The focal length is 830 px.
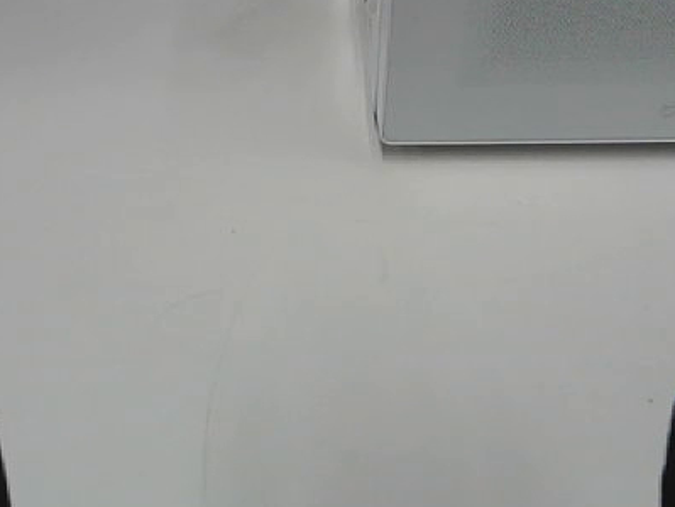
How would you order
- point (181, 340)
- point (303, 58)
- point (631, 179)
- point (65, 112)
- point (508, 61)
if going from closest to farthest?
point (181, 340), point (508, 61), point (631, 179), point (65, 112), point (303, 58)

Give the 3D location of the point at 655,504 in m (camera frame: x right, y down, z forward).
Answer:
(0.141, 0.112, 0.370)

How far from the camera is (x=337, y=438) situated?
39.3cm

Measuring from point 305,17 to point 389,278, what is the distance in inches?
10.57

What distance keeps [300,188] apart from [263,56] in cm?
14.2

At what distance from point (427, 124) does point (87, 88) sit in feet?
0.791

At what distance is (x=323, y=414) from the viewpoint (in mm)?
402

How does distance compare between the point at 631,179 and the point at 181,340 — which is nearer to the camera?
the point at 181,340

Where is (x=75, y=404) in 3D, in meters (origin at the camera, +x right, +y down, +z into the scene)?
(-0.128, 0.074, 0.406)

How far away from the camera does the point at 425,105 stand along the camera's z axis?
493mm

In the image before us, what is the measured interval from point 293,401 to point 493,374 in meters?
0.101

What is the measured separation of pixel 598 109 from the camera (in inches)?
19.64

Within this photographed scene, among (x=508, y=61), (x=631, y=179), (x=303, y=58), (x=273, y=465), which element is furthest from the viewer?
(x=303, y=58)

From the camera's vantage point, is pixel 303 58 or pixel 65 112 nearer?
pixel 65 112

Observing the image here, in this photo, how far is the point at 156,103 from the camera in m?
0.570

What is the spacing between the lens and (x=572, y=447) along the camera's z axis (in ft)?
1.280

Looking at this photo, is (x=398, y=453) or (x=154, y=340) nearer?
(x=398, y=453)

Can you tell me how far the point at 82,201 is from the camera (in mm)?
505

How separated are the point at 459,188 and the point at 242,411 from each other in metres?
0.198

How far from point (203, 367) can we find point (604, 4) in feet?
0.929

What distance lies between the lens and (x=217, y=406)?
1.329ft

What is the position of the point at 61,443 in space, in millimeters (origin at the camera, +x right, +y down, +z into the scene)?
(-129, 89, 391)

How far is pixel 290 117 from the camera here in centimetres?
55.9
